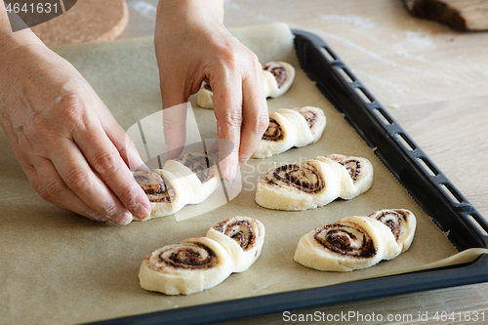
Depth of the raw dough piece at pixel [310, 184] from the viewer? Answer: Looking through the camera, the raw dough piece at pixel [310, 184] is about 0.535 m away.
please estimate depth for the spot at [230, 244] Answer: Seen from the camera, the spot at [230, 244] lies at a depth of 0.476 m.
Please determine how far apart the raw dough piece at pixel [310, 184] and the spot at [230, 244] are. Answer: The raw dough piece at pixel [310, 184] and the spot at [230, 244] sit about 0.092 m from each other.
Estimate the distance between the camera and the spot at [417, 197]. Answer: The range from the camera to the spot at [417, 197] is 0.533 m.
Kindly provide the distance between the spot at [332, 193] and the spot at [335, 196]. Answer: Measured in 3D, the distance from the spot at [332, 193] to the spot at [335, 196] is 0.005 m.
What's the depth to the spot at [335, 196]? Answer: In camera coordinates, the spot at [335, 196] has a depth of 0.535 m.
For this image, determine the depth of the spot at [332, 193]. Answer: The depth of the spot at [332, 193] is 0.532 m.
